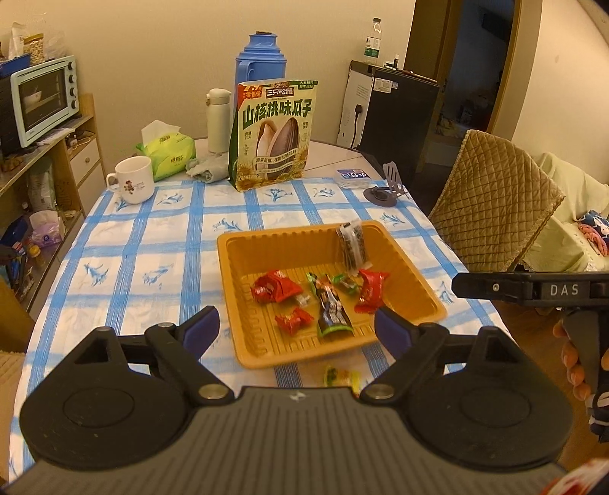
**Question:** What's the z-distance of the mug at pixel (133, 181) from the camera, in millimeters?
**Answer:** Roughly 513 mm from the viewpoint.

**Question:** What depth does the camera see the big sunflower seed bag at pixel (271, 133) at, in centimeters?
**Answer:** Maybe 58 cm.

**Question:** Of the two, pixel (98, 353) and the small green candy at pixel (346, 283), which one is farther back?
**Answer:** Looks like the small green candy at pixel (346, 283).

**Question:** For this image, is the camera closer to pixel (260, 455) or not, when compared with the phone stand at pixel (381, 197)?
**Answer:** yes

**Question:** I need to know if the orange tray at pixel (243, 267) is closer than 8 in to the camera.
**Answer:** no

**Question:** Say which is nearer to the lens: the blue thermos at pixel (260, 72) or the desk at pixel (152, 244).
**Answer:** The desk is closest.

